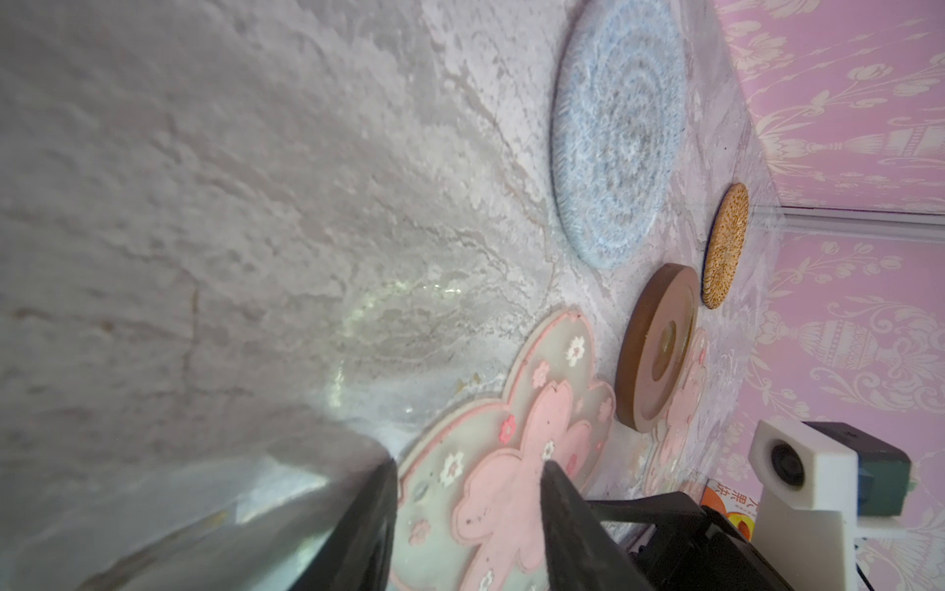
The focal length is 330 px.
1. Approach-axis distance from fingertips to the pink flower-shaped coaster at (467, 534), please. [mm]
14 mm
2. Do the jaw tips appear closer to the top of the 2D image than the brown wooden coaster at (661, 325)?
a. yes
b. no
b. no
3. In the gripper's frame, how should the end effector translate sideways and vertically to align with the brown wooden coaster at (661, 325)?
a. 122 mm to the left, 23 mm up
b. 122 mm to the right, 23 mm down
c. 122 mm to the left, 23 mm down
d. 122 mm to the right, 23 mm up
b. 122 mm to the right, 23 mm down
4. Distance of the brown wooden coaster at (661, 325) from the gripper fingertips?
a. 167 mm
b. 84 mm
a. 167 mm
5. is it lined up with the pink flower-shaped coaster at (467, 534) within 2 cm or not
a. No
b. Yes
a. No
